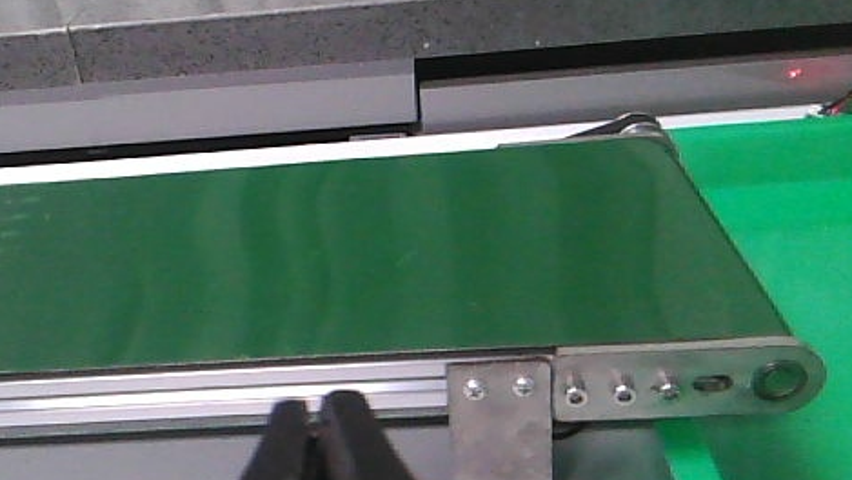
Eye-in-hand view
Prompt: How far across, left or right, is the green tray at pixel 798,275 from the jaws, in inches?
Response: Looks like 8.8 inches right.

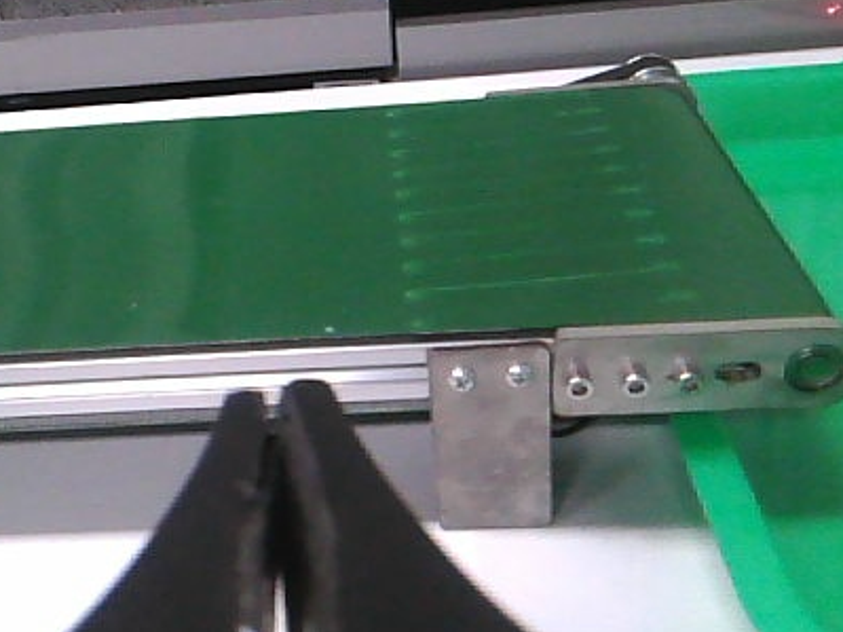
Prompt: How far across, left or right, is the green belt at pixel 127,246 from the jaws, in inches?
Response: Looks like 2.0 inches left.

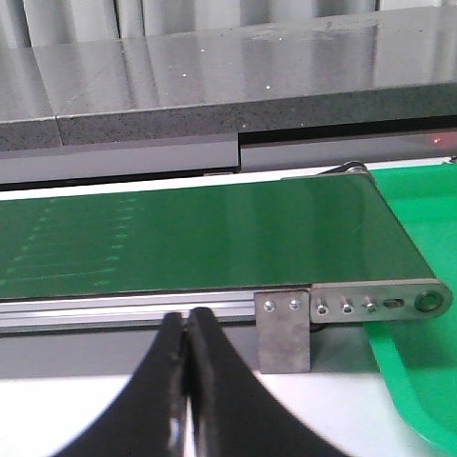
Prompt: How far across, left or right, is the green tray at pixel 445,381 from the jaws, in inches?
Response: Looks like 6.3 inches right.

